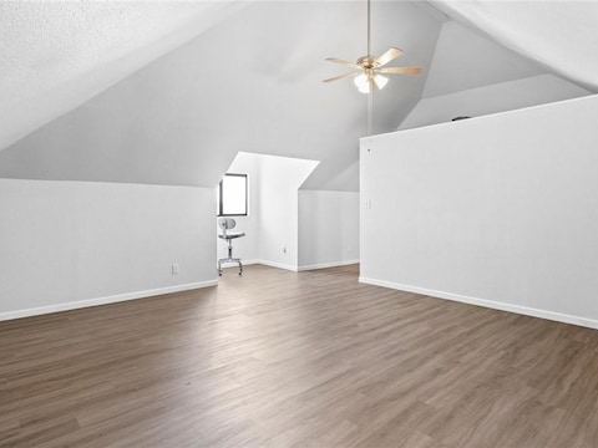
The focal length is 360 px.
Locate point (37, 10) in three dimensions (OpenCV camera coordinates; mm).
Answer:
(-906, -745, 1314)

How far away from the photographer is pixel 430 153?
5.05 meters

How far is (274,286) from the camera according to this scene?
5.86 meters

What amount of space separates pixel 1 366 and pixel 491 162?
5340 millimetres

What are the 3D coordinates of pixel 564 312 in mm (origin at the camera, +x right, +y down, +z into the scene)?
(2901, 970, 3795)

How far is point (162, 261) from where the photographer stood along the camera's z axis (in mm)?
5447

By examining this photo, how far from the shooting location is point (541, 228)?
398 centimetres

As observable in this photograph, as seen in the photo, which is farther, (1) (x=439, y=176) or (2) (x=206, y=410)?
(1) (x=439, y=176)

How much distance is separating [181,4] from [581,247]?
428 centimetres

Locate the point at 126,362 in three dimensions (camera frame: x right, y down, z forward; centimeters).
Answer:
(-140, 114, 304)

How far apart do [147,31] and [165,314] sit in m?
3.16

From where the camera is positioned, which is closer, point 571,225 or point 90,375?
point 90,375

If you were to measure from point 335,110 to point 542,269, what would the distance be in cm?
372

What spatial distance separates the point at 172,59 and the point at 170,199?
2.23m

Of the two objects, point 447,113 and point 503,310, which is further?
point 447,113

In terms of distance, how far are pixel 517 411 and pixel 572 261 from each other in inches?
93.8

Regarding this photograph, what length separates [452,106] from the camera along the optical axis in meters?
6.43

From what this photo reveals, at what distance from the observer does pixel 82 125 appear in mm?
4091

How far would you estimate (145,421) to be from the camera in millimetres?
2196

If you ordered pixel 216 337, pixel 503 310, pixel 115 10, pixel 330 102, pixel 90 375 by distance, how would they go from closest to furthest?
pixel 115 10 → pixel 90 375 → pixel 216 337 → pixel 503 310 → pixel 330 102

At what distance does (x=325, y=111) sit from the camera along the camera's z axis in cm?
576

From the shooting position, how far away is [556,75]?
16.3ft

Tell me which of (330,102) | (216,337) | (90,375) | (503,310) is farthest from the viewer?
(330,102)
